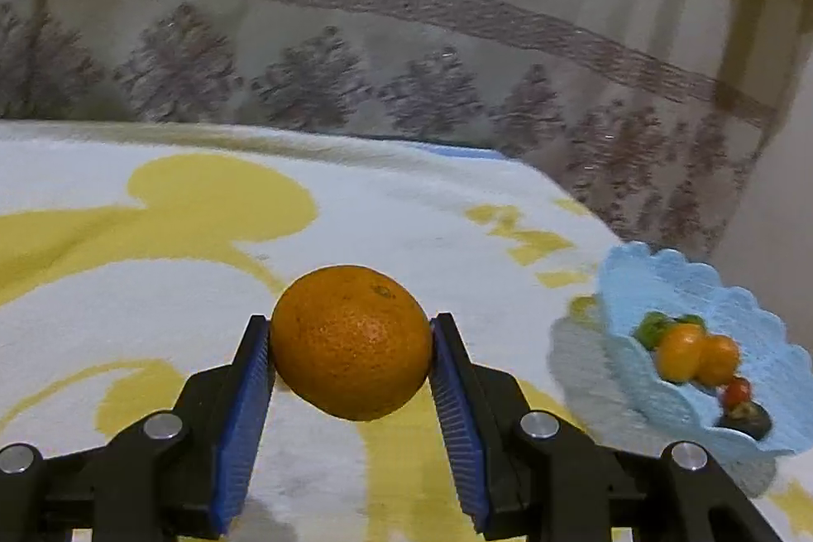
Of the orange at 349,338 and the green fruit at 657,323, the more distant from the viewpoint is the green fruit.
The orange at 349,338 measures four centimetres across.
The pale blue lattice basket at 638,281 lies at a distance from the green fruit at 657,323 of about four centimetres.
